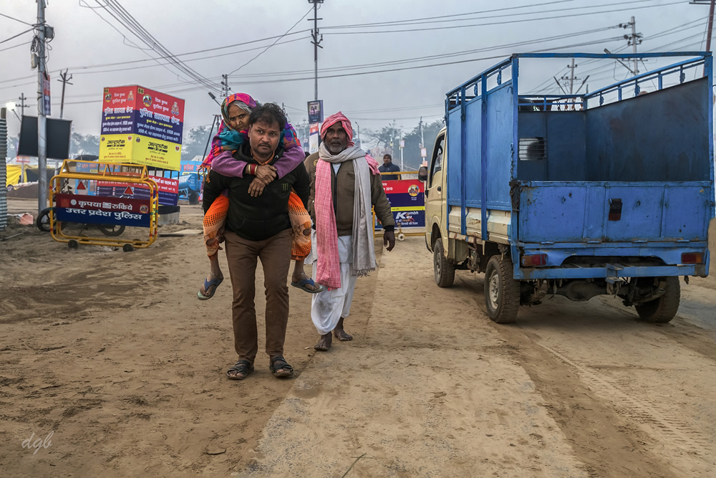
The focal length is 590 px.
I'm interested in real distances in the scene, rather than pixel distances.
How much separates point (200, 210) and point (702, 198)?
2397 centimetres

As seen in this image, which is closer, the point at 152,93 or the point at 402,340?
the point at 402,340

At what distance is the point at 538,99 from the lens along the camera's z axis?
27.4 ft

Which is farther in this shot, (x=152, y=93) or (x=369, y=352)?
(x=152, y=93)

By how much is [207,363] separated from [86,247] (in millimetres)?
7973

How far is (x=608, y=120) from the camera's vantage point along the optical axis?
7418 millimetres

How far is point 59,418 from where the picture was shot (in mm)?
3068

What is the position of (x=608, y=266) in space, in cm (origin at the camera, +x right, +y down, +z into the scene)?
(228, 25, 533)

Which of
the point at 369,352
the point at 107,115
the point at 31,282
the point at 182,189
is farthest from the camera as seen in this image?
the point at 182,189

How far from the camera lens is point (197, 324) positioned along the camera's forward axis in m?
5.57

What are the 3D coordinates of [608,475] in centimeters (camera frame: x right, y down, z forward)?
(109, 103, 254)

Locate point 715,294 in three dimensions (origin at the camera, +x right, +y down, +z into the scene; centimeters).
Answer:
(456, 71, 747)

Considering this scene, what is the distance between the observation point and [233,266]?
12.5 feet

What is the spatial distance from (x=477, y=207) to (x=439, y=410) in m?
3.39

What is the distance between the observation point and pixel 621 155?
7.05 meters

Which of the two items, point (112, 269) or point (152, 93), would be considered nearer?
point (112, 269)

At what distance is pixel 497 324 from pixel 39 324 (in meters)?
4.30

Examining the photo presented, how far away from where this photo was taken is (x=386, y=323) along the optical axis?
5812 millimetres

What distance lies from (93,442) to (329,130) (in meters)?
2.85

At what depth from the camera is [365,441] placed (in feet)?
9.48

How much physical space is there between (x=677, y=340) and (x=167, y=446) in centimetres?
432

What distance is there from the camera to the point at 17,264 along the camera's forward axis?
8844 millimetres

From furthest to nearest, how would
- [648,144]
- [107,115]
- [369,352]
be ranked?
1. [107,115]
2. [648,144]
3. [369,352]
